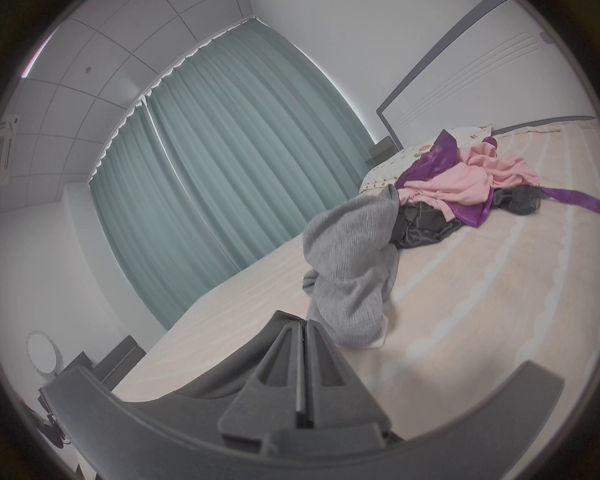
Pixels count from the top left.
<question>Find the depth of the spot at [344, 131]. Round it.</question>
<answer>1.3 metres</answer>
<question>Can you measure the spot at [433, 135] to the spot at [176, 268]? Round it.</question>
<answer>2.4 metres</answer>
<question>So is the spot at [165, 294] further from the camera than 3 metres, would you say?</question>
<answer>nope</answer>
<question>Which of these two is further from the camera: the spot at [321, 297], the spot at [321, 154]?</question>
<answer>the spot at [321, 154]</answer>
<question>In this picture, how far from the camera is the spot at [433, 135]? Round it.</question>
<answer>0.6 metres</answer>
